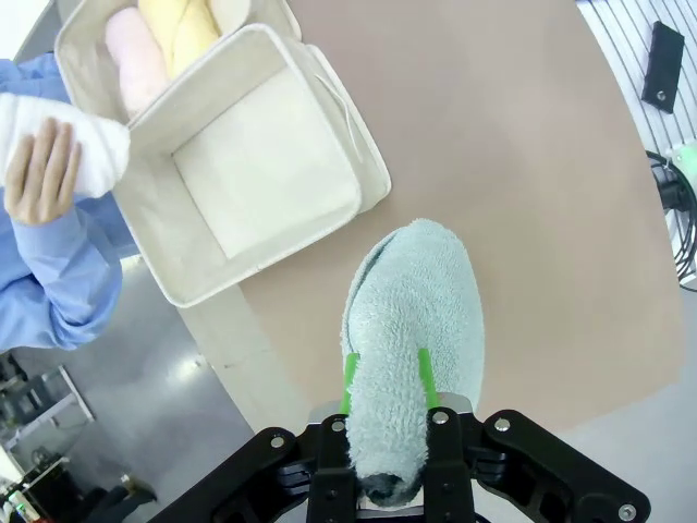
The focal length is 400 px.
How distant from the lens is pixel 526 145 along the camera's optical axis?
0.420 metres

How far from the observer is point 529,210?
44.2 centimetres

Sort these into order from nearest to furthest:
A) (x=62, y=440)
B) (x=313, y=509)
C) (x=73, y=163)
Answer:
(x=313, y=509), (x=73, y=163), (x=62, y=440)

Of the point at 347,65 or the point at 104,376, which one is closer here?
the point at 347,65

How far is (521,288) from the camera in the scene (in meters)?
0.474

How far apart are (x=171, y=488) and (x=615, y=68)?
3258mm

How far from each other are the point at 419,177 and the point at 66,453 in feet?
13.751

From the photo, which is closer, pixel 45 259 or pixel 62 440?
pixel 45 259

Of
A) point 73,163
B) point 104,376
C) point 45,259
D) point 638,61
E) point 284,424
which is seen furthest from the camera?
point 104,376

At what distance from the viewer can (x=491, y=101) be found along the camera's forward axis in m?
0.415

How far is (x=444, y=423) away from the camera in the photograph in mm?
101

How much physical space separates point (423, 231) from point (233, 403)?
190.3cm

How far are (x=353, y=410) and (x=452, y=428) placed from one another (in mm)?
29

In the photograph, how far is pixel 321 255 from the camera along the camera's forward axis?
0.531 metres

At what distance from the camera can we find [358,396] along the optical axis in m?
0.113

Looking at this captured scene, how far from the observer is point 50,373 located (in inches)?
92.88

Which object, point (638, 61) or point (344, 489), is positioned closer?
point (344, 489)

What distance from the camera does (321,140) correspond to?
0.476m

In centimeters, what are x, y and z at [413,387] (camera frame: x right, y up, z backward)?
(2.0, -3.7, -11.6)

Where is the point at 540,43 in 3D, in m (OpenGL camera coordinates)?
(0.229, 0.265, -0.375)

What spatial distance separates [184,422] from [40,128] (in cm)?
216.7

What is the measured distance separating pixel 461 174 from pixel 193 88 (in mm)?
327

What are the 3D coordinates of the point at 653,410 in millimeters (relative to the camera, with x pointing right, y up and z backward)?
(834, -390, -788)
